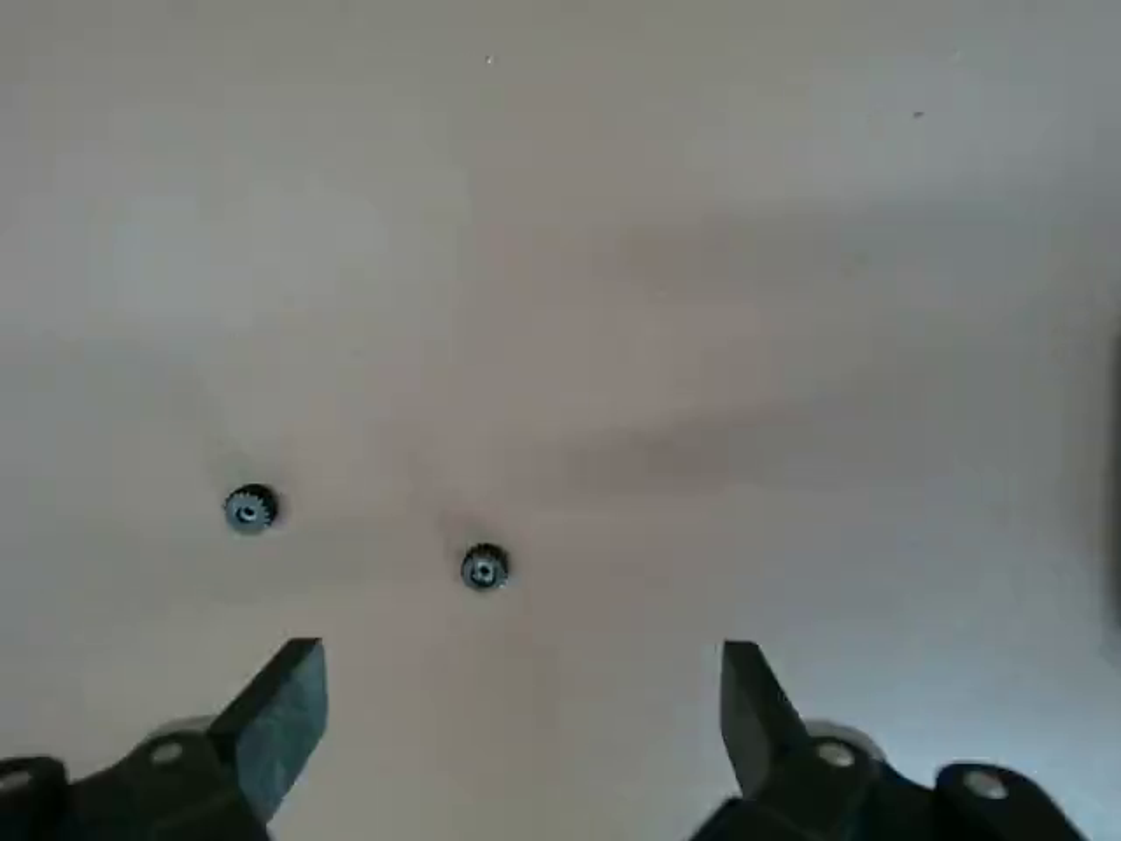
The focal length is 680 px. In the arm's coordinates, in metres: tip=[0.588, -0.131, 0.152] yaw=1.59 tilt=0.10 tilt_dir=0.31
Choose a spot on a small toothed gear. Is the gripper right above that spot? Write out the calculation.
Small toothed gear: at (254, 503)
Spot straight below the gripper: (540, 464)
Offset right in the image ≈ -0.127 m
Offset up in the image ≈ -0.014 m
Image right, in the arm's axes = (cos(yaw), sin(yaw)) = (cos(1.59), sin(1.59)) = (-0.019, 1.000)
Image up, in the arm's axes = (-sin(yaw), cos(yaw)) = (-1.000, -0.019)
Move = offset right * image right + offset up * image up = -0.127 * (-0.019, 1.000) + (-0.014) * (-1.000, -0.019) = (0.016, -0.127) m
Goal = tip + move = (0.588, -0.131) + (0.016, -0.127) = (0.604, -0.258) m
Length of the move = sqrt(0.016^2 + (-0.127)^2) = 0.128 m
Lined up (within 0.02 m)? 0.128 >= 0.02, so no
